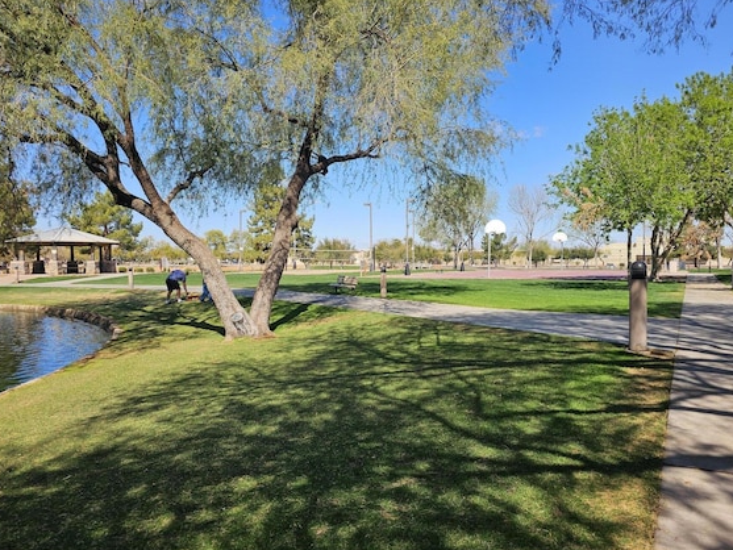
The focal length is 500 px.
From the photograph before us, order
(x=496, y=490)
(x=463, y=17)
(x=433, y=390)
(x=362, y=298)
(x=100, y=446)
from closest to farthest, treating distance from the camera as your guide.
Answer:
(x=496, y=490) → (x=100, y=446) → (x=433, y=390) → (x=463, y=17) → (x=362, y=298)

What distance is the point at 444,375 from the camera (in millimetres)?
6447

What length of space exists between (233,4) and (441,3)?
4.02 meters

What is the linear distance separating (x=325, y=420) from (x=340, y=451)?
0.87 m

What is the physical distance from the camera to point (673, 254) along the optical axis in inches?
2144

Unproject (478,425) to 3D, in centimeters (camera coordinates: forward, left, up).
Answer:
(449, -101, -137)

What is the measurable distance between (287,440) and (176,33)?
8.62 metres

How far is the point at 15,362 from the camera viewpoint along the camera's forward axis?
1083 cm

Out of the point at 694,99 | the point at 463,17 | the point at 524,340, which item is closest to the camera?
the point at 524,340

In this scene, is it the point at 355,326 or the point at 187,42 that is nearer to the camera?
the point at 187,42

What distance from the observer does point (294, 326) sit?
12.6m

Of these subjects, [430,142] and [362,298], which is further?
[362,298]

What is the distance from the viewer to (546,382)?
5.77 m

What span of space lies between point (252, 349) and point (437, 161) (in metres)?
6.43

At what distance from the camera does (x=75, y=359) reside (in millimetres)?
11175

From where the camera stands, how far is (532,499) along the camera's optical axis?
10.1ft

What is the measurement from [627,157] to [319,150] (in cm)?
1739

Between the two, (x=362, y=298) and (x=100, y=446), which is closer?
(x=100, y=446)

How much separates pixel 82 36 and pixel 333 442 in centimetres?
830

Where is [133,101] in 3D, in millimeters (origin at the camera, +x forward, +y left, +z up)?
(9222, 4305, 3190)

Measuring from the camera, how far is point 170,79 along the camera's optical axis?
986 cm

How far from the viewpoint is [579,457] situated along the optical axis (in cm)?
370

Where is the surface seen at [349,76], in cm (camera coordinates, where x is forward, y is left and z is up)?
(1059, 36, 416)
